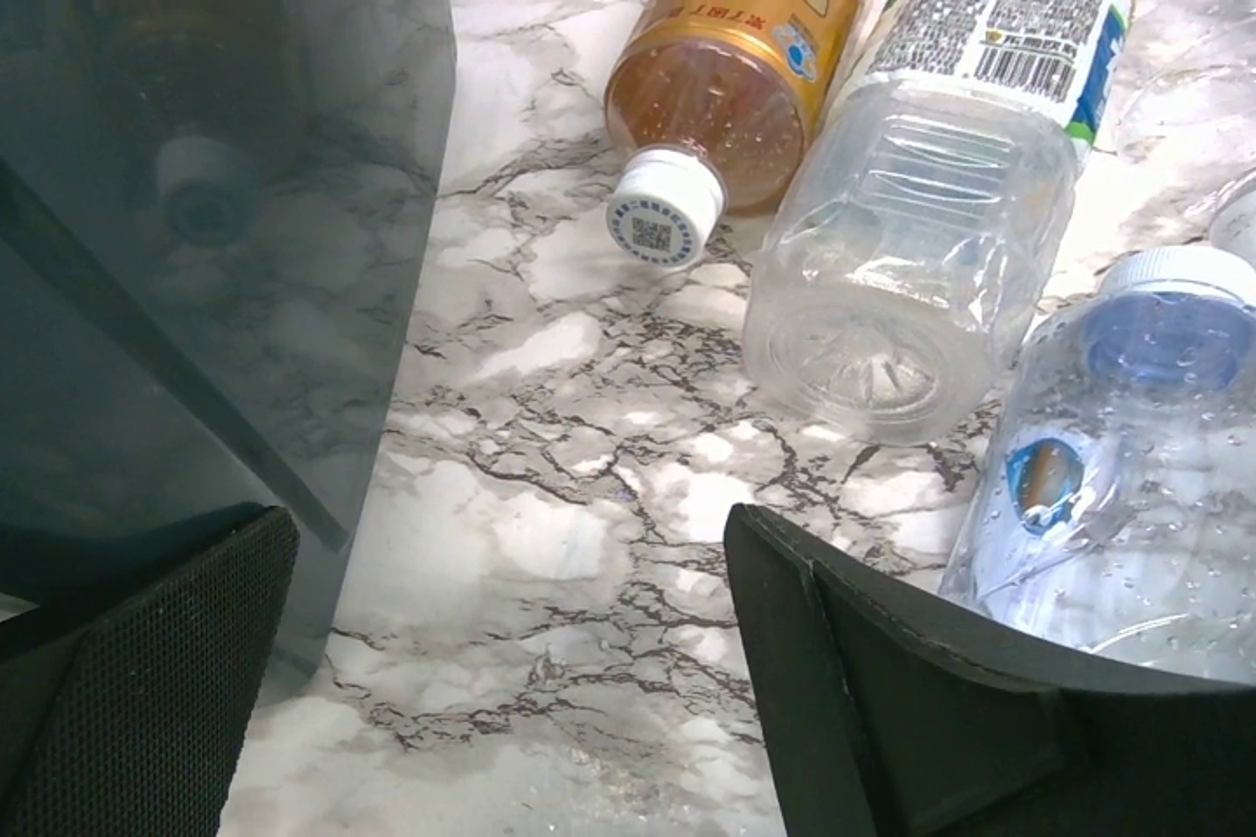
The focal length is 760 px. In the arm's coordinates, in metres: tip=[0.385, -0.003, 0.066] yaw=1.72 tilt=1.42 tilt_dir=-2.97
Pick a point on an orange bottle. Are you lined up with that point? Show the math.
Orange bottle: at (719, 82)
Spot straight below the gripper: (544, 610)
Gap right in the picture ≈ 0.058 m
Gap up in the picture ≈ 0.128 m
Picture right, in the arm's axes = (cos(yaw), sin(yaw)) = (cos(1.72), sin(1.72)) = (-0.149, 0.989)
Picture up, in the arm's axes = (-sin(yaw), cos(yaw)) = (-0.989, -0.149)
Move = gap right × picture right + gap up × picture up = 0.058 × (-0.149, 0.989) + 0.128 × (-0.989, -0.149) = (-0.135, 0.038) m
Goal = tip + move = (0.385, -0.003) + (-0.135, 0.038) = (0.250, 0.035) m
Length of the move = √((-0.135)² + 0.038²) = 0.140 m
Lined up (within 0.02 m)? 0.140 ≥ 0.02, so no
